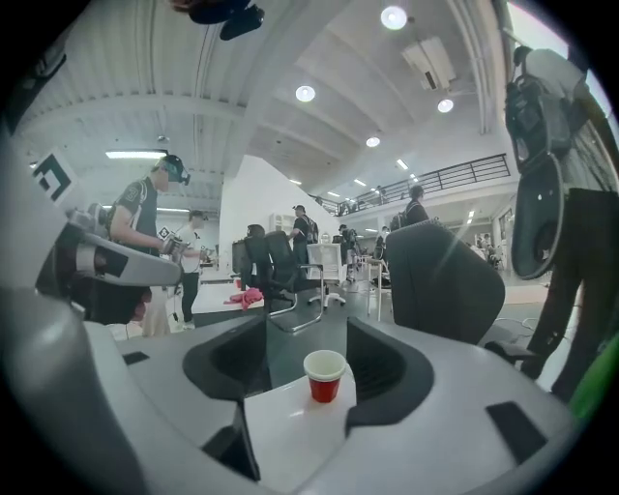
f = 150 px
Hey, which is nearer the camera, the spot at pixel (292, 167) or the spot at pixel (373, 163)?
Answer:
The spot at pixel (373, 163).
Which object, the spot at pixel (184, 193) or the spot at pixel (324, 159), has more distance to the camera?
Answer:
The spot at pixel (324, 159).
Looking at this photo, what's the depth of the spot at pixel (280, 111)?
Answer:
13.0 ft.
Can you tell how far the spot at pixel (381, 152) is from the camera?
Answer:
16.5 ft.
